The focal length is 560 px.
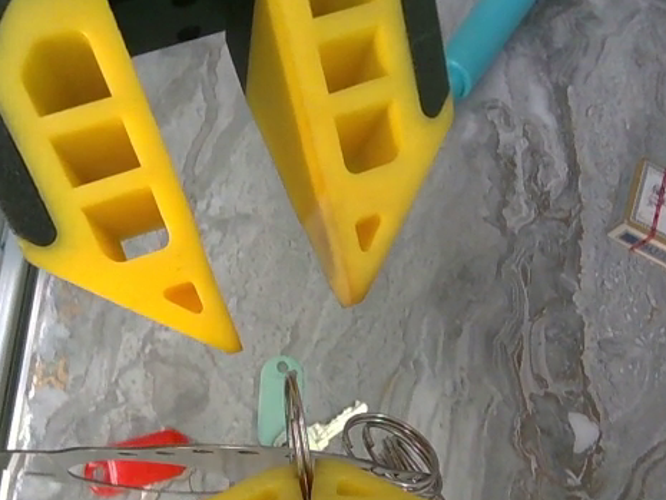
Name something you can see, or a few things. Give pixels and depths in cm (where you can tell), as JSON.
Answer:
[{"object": "thin wire keyring", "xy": [294, 417]}, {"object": "red tag", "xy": [135, 464], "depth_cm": 24.8}]

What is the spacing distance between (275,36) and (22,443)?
0.238m

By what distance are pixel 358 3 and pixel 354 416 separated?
0.222 m

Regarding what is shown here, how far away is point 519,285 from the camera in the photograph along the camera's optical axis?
0.340 meters

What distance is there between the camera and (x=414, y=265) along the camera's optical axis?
33.1 centimetres

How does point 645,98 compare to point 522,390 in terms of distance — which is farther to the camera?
point 645,98

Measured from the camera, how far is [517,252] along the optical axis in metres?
0.350

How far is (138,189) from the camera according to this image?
0.084m

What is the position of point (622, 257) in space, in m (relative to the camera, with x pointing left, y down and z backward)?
(-0.184, 0.005, -0.366)

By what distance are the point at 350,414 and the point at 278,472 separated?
0.676 ft

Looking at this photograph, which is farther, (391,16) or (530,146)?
(530,146)

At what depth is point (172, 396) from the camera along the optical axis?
0.268 m

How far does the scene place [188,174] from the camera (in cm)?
32.3

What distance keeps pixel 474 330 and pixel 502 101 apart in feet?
0.574

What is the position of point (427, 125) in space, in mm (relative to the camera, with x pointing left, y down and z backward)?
(-16, -21, -97)

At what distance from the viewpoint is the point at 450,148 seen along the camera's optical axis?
1.229 feet

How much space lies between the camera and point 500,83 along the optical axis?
41.0cm

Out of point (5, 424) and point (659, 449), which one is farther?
point (659, 449)
